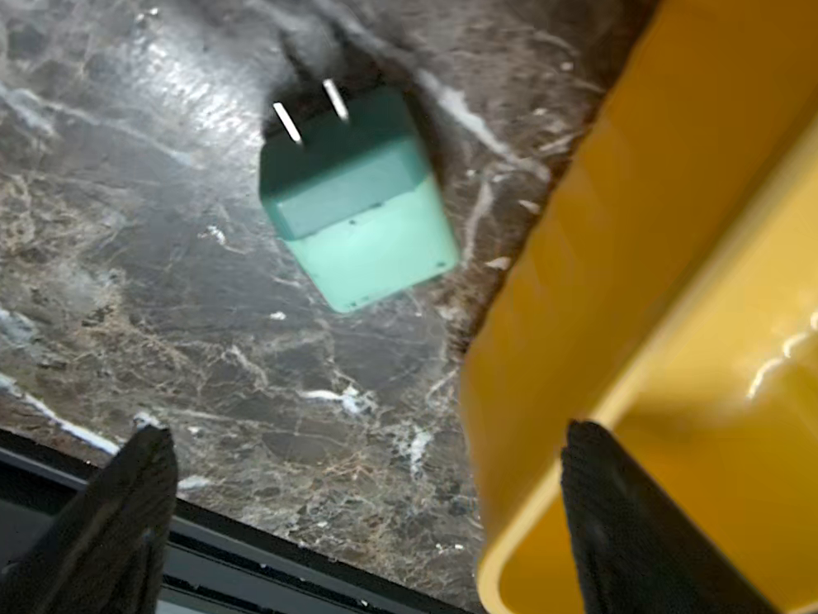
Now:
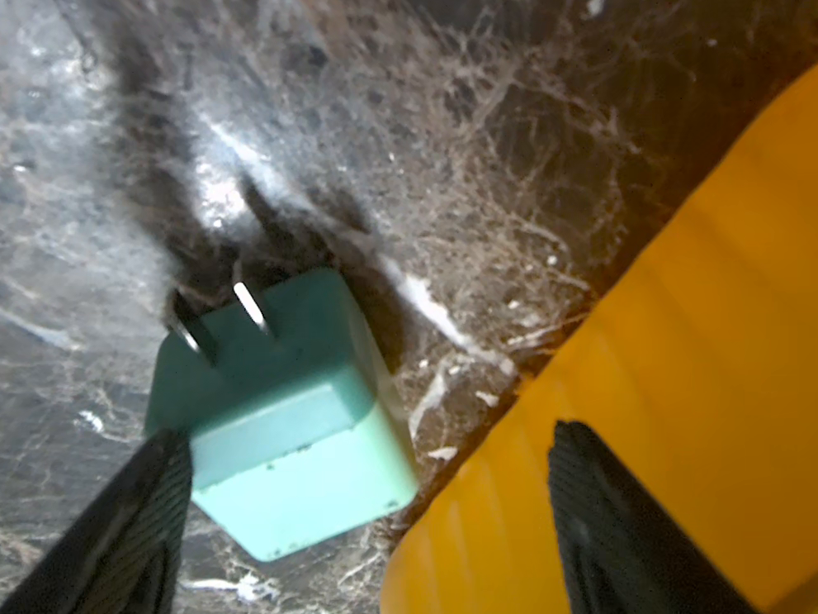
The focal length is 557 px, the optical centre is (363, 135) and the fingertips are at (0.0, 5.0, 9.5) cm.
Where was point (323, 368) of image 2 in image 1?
[390, 141]
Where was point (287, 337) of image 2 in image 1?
[361, 124]
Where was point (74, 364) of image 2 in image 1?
[200, 182]
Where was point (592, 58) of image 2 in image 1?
out of view
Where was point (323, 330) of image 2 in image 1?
[387, 117]
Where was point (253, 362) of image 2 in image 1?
[336, 141]
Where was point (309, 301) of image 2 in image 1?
[370, 104]
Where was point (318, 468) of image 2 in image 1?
[388, 225]
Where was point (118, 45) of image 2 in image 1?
out of view
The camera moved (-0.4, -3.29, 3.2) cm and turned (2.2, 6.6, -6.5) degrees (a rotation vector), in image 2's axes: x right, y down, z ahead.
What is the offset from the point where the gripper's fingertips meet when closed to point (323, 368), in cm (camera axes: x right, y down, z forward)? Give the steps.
In image 1: (390, 141)
Lens distortion: small
With the camera's turn undone = (390, 141) rotated by (-2.2, -6.6, 6.5) degrees = (324, 162)
Shift in y = 162 - 368 = -206 px
Pixels from centre = 162 - 135 = 27 px
Depth = (focal length * move down - pixels from centre * move ahead) / shift = (557 * (-3.29) - 27 * 3.2) / (-206) = (-1832.53 - 86.4) / (-206) = -1918.93 / (-206) = 9.3 cm
Right of the camera: about -0.7 cm
Down from the camera: about 3.7 cm
From the fingertips = (right, down, depth) - fingertips = (-0.7, 3.7, 9.3) - (0.0, 5.0, 9.5) = (-0.7, -1.3, -0.2) cm
Is that point where the fingertips would close? maybe
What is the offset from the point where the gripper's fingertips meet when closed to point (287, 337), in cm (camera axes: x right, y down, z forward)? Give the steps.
In image 1: (361, 124)
Lens distortion: small
With the camera's turn undone = (361, 124) rotated by (-2.2, -6.6, 6.5) degrees = (297, 142)
Shift in y = 142 - 337 = -195 px
Pixels from centre = 142 - 135 = 7 px
Depth = (focal length * move down - pixels from centre * move ahead) / shift = (557 * (-3.29) - 7 * 3.2) / (-195) = (-1832.53 - 22.4) / (-195) = -1854.93 / (-195) = 9.5 cm
Right of the camera: about -1.3 cm
Down from the camera: about 3.2 cm
From the fingertips = (right, down, depth) - fingertips = (-1.3, 3.2, 9.5) - (0.0, 5.0, 9.5) = (-1.3, -1.8, 0.0) cm
Is that point where the fingertips would close? maybe
